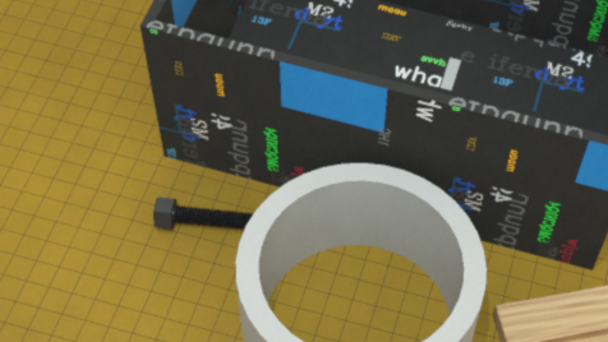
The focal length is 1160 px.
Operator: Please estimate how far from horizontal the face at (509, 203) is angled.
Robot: 90°
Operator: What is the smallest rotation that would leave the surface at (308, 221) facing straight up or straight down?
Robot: 90°
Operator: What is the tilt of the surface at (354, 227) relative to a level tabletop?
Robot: 90°
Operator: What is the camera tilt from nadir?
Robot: 35°
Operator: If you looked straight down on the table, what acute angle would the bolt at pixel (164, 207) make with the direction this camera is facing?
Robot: 83°
